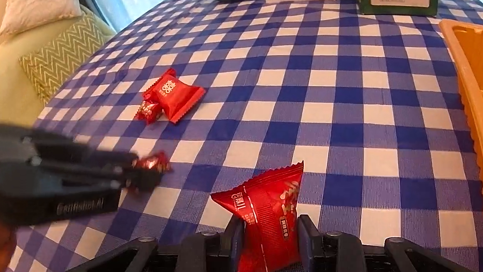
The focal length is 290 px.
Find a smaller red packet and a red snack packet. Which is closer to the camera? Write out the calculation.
Smaller red packet: pixel (148, 111), depth ≈ 28.2 cm
Red snack packet: pixel (265, 201), depth ≈ 13.0 cm
Compare the depths: 13.0 < 28.2
Closer: red snack packet
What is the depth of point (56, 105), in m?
0.386
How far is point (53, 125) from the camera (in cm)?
34.9
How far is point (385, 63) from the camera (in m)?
0.289
